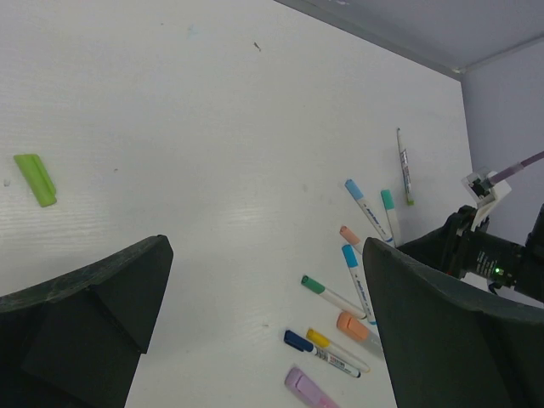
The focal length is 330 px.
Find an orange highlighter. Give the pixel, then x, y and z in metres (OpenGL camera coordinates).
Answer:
(350,325), at (0.096, -0.150, -0.423)

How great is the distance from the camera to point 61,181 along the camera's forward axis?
26.0 cm

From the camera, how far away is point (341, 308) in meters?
0.436

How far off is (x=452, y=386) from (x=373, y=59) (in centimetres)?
55.9

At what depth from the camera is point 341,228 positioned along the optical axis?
45.0cm

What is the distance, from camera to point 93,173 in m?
0.275

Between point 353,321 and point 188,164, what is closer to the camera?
point 188,164

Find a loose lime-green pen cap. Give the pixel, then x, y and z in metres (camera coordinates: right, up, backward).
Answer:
(34, 178), at (-0.179, 0.021, -0.244)

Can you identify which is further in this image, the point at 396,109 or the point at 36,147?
the point at 396,109

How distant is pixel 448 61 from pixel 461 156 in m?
0.221

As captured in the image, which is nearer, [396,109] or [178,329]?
[178,329]

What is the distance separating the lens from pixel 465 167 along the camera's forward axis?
2.341 ft

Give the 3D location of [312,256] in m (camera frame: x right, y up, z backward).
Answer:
(0.046, -0.061, -0.414)

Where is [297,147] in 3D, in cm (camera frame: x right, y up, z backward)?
(2.8, 7.5, -41.9)

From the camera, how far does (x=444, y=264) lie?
430 mm

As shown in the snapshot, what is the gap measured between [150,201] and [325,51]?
0.332m

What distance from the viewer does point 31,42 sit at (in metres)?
0.257

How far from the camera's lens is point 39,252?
9.73 inches

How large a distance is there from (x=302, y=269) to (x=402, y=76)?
0.411 metres
